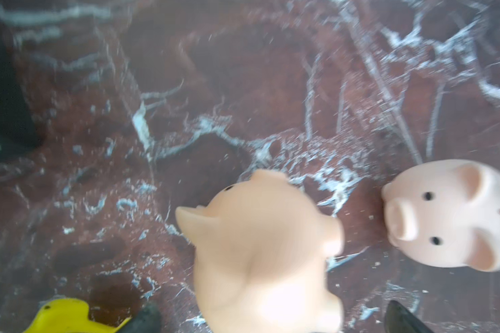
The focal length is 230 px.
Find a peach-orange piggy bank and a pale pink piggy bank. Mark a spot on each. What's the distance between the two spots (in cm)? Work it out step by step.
Peach-orange piggy bank: pixel (262, 236), depth ≈ 13.7 cm
Pale pink piggy bank: pixel (453, 203), depth ≈ 19.2 cm
Difference across the image ≈ 16.0 cm
Depth difference = 19.2 − 13.7 = 5.5 cm
Straight-line distance = √(difference across the image² + depth difference²) = √(16.0² + 5.5²) = 16.9 cm
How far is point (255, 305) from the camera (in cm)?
13.1
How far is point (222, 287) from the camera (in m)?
0.136
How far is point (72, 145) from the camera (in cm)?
20.4
